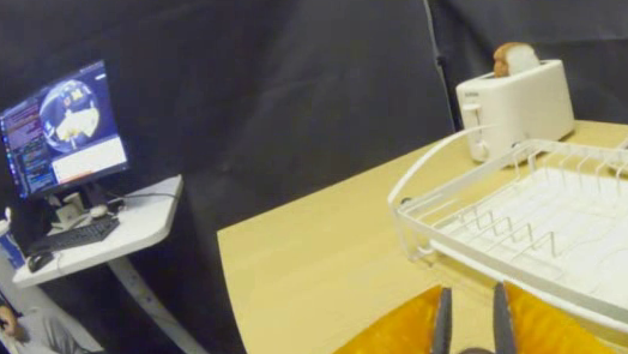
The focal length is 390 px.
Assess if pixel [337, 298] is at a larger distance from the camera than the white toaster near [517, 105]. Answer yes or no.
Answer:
No
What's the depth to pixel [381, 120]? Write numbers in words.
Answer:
Ninety-seven centimetres
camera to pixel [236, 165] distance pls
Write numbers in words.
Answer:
Ninety-one centimetres
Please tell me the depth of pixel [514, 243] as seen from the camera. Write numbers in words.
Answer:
Thirty-six centimetres
